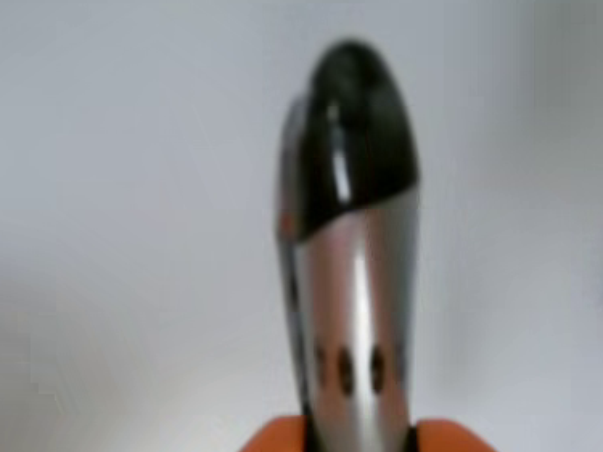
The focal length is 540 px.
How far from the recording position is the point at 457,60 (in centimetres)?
12.2

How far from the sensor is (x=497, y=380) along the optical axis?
0.166m

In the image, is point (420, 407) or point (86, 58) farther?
point (420, 407)

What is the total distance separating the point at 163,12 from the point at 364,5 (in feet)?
0.125

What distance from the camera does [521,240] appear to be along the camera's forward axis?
5.73 inches

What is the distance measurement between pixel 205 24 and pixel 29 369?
9.1 centimetres

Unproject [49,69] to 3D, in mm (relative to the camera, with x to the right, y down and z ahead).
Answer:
(-46, -28, 115)

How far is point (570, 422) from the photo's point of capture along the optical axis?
0.180m

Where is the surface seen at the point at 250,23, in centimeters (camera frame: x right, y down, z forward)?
(-0.9, -3.9, 11.5)

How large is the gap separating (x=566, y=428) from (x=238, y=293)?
131 mm

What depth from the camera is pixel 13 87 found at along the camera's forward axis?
11.6 centimetres

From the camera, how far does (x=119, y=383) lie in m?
0.147

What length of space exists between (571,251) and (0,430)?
0.160 metres

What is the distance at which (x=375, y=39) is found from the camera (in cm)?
11.9

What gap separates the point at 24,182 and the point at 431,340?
10.7 centimetres

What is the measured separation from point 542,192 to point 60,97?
0.112 m

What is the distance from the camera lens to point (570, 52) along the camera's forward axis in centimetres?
12.4

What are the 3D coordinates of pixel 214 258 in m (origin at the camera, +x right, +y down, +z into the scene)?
(-0.021, 0.008, 0.136)

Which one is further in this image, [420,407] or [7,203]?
[420,407]

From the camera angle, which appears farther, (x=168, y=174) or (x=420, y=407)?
(x=420, y=407)

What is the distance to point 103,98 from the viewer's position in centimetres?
11.8
